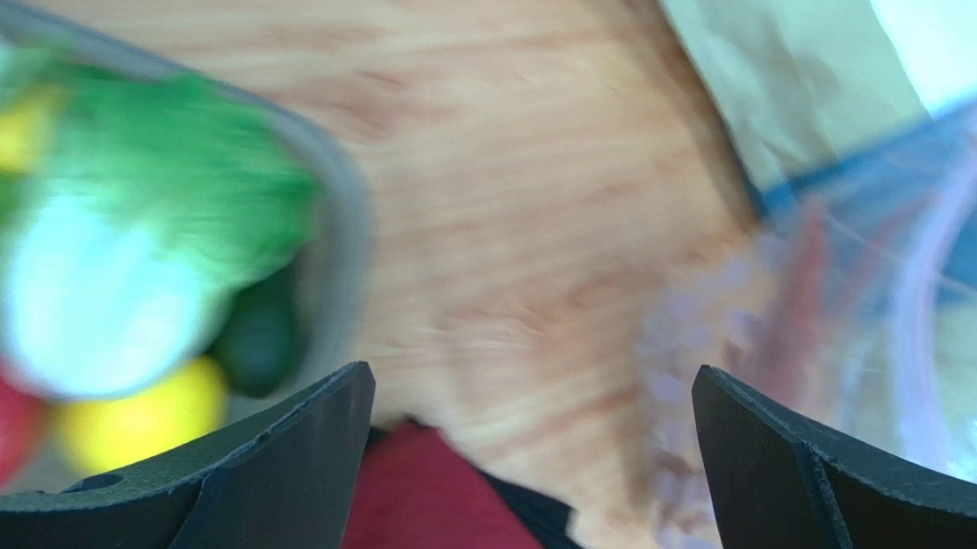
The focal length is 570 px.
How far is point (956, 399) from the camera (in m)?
0.496
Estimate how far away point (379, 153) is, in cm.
43.8
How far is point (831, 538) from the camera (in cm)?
8.0
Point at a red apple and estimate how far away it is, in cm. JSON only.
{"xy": [3, 411], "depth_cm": 24.7}
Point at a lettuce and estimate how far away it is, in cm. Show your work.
Location: (160, 221)
Edges: (93, 396), (214, 86)
Span in pixels = √((214 − 93)² + (396 − 86)²) = 333 px
Physical span ≈ 17.3 cm
Distance = focal length × physical span / span in pixels = 570 × 17.3 / 333 = 29.6 cm
